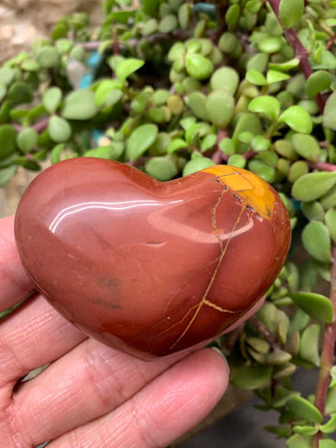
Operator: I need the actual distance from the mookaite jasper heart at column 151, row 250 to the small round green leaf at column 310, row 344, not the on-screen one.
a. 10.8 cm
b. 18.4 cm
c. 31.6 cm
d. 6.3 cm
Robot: d. 6.3 cm
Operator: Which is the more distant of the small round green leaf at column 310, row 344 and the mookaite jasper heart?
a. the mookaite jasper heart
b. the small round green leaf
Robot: b. the small round green leaf
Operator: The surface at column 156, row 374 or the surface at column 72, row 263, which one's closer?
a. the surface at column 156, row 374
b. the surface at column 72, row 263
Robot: b. the surface at column 72, row 263
